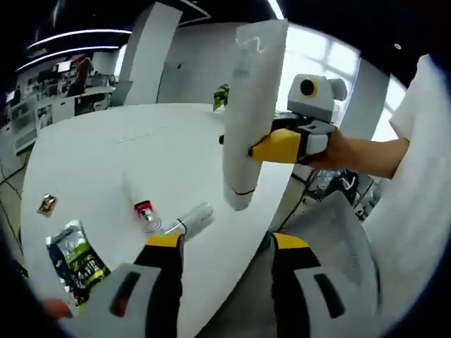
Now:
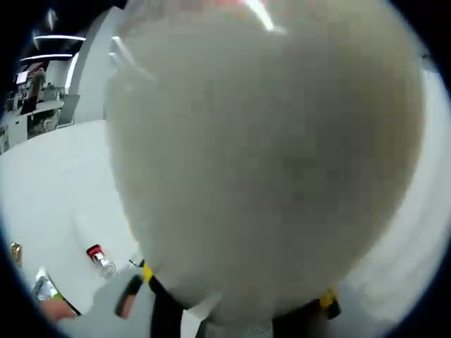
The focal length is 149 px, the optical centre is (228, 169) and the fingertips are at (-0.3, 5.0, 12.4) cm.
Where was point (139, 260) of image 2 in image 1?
[189, 218]
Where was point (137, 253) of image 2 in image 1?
[189, 213]
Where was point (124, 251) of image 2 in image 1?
[173, 210]
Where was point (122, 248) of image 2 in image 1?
[172, 206]
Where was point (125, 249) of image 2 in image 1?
[175, 209]
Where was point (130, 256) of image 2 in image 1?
[179, 216]
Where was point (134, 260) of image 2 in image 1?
[184, 220]
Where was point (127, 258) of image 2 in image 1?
[175, 217]
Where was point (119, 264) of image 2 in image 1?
[165, 222]
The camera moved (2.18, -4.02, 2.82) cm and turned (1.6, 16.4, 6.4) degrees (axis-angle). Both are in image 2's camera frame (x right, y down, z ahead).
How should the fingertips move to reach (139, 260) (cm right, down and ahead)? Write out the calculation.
In image 1: (189, 218)
Lens distortion: too large to triangulate
Depth ≈ 19.5 cm
Right of the camera ≈ -15.9 cm
Down from the camera ≈ 16.4 cm
From the fingertips = (right, down, depth) - fingertips = (-15.9, 16.4, 19.5) - (-0.3, 5.0, 12.4) = (-15.6, 11.4, 7.1) cm
Is that point where the fingertips would close? no
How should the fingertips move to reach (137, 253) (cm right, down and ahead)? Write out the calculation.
In image 1: (189, 213)
Lens distortion: too large to triangulate
Depth ≈ 20.4 cm
Right of the camera ≈ -16.6 cm
Down from the camera ≈ 15.5 cm
From the fingertips = (right, down, depth) - fingertips = (-16.6, 15.5, 20.4) - (-0.3, 5.0, 12.4) = (-16.3, 10.5, 8.0) cm
Is that point where the fingertips would close? no
